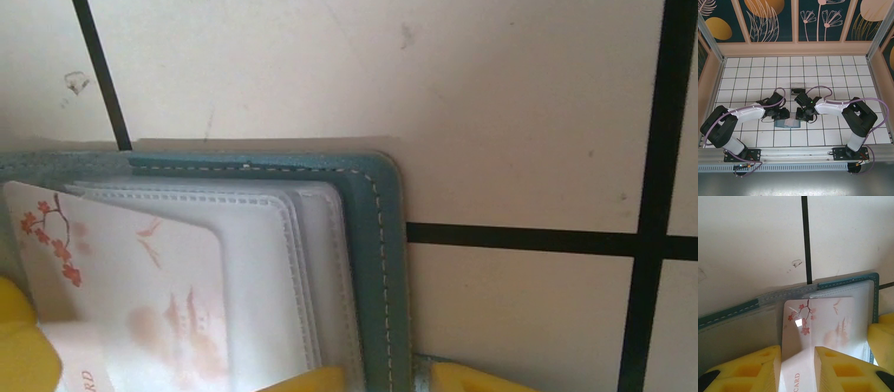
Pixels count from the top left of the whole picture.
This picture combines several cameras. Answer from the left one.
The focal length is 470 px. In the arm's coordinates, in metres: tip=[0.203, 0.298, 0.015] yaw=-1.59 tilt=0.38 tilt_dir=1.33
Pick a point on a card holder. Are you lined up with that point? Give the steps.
Card holder: pixel (382, 285)
Spot straight below the gripper: (387, 391)
Gap right in the image ≈ 0.000 m
Gap up in the image ≈ 0.025 m
Image right, in the arm's axes = (cos(yaw), sin(yaw)) = (cos(-1.59), sin(-1.59)) = (-0.019, -1.000)
Image up, in the arm's axes = (-sin(yaw), cos(yaw)) = (1.000, -0.019)
Move = gap right × image right + gap up × image up = 0.000 × (-0.019, -1.000) + 0.025 × (1.000, -0.019) = (0.025, 0.000) m
New position = tip + move = (0.203, 0.298) + (0.025, 0.000) = (0.228, 0.298) m
Length of the move = √(0.025² + 0.000²) = 0.025 m
Lined up (within 0.02 m)? 0.025 ≥ 0.02, so no
